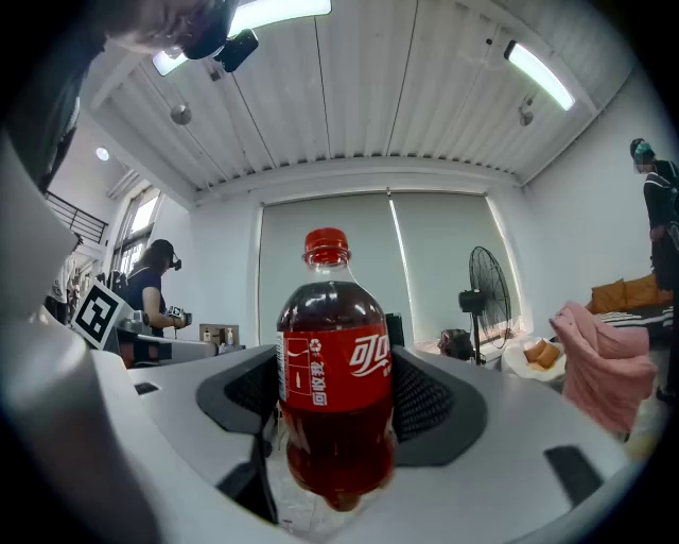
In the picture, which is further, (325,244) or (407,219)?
(407,219)

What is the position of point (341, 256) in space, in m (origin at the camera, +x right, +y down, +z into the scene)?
(0.000, -0.007, 0.092)

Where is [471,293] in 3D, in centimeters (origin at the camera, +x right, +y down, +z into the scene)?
(98.8, 19.2, 100.0)

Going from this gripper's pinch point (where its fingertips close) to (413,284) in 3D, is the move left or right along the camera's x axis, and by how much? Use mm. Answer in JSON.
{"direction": "right", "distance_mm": 835}

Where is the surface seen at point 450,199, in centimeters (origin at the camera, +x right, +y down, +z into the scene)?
(160.7, -100.8, 196.5)

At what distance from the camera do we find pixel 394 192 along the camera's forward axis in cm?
200.9

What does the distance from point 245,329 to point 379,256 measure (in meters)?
1.67

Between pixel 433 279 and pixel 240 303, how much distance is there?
2.18m

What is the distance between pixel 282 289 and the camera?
1.77 metres

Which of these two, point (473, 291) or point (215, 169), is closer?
point (473, 291)

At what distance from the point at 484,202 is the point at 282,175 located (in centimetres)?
306.2

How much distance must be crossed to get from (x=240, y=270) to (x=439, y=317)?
7.612 ft

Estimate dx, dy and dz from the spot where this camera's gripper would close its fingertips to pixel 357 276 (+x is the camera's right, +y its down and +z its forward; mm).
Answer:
(193, 42, 1660)

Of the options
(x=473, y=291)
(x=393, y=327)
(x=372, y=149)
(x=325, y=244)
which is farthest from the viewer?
(x=372, y=149)

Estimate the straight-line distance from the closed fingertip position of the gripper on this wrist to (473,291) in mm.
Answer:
1363

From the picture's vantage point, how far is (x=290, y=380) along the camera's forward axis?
0.213 ft

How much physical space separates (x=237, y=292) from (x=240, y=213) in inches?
40.59

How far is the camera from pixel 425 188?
1.93 metres

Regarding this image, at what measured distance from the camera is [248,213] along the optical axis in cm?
181.2

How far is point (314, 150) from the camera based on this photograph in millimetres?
1682

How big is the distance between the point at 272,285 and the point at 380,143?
215.1 cm

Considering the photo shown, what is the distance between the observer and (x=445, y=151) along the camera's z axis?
5.451 feet

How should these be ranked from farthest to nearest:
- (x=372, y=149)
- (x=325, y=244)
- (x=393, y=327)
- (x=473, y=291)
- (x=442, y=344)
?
(x=372, y=149)
(x=442, y=344)
(x=473, y=291)
(x=393, y=327)
(x=325, y=244)

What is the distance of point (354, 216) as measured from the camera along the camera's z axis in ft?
6.37

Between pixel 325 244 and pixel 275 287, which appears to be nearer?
pixel 325 244

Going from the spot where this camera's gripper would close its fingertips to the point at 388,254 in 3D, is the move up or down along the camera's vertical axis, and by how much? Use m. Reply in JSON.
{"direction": "up", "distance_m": 0.213}

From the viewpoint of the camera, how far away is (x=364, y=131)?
4.811 feet
